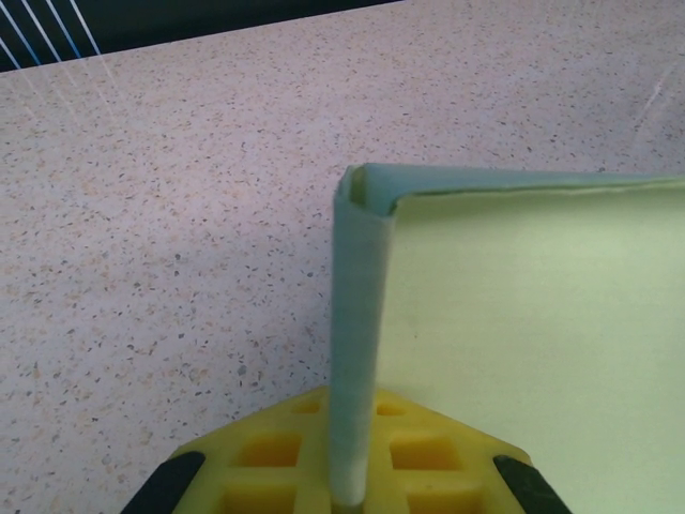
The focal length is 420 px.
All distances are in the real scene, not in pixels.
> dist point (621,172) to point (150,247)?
Approximately 30.3 cm
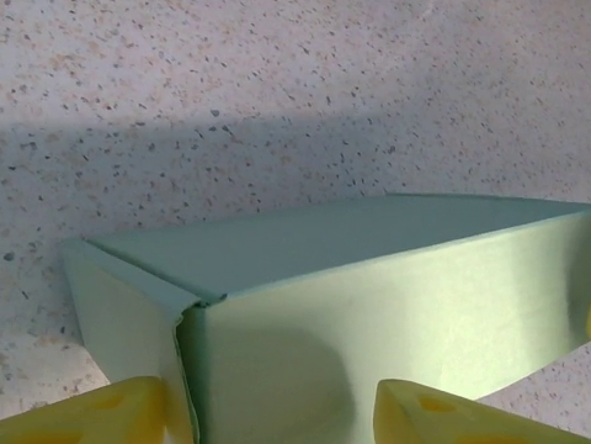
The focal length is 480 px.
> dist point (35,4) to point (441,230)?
Approximately 18.8 cm
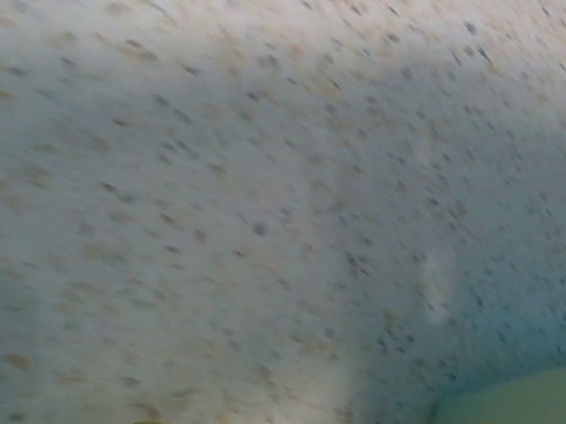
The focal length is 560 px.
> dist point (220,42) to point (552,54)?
Approximately 14.0 cm
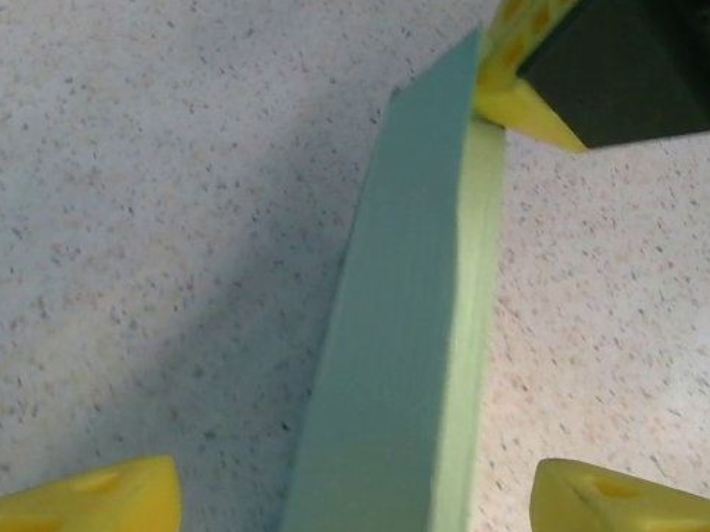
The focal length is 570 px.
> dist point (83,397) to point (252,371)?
Approximately 6.6 cm
